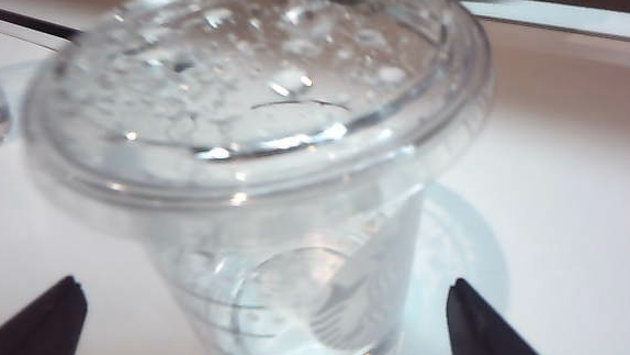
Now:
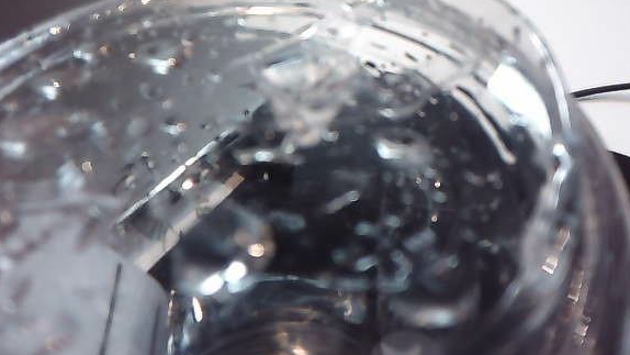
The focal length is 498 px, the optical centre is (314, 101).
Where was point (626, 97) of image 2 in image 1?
out of view
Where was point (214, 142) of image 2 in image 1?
out of view
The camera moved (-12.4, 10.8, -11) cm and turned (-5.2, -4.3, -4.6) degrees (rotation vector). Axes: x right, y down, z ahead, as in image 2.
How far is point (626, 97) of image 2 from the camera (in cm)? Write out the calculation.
Match in image 1: out of view, so can't triangulate
Estimated depth: about 22.8 cm
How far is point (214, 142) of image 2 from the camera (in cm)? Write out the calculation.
Match in image 1: out of view, so can't triangulate
Estimated depth: about 21.1 cm
